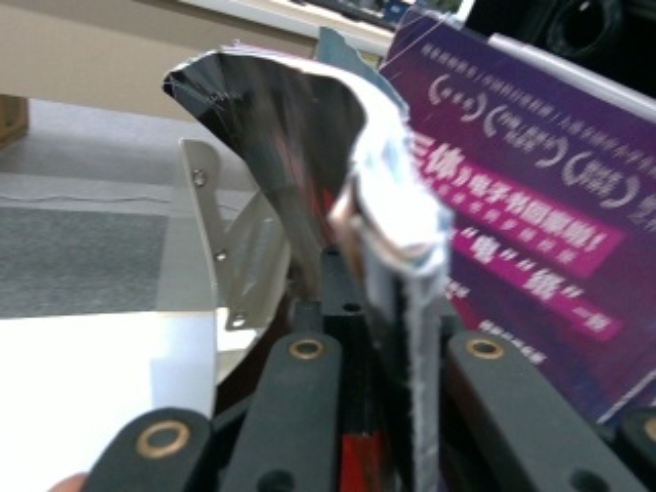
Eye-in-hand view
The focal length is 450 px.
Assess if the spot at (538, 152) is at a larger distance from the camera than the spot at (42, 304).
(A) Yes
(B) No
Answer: (B) No
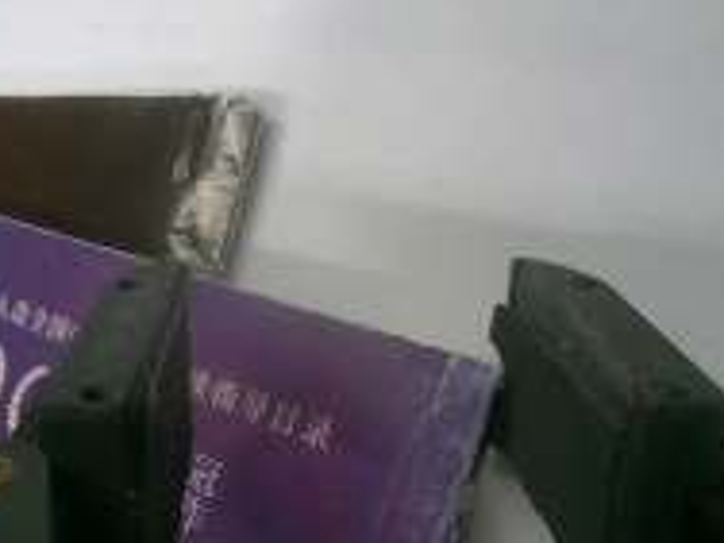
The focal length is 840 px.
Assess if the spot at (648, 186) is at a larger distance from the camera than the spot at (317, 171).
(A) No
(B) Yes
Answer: (A) No
